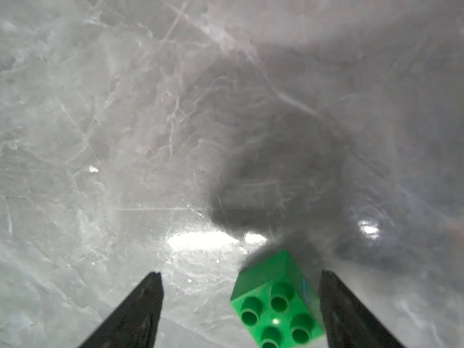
Estimate the straight-line distance from the gripper tips to the small green four-studded brick at (278, 304).
[A] 6.6cm
[B] 2.0cm
[C] 12.0cm
[D] 3.7cm
Answer: [B] 2.0cm
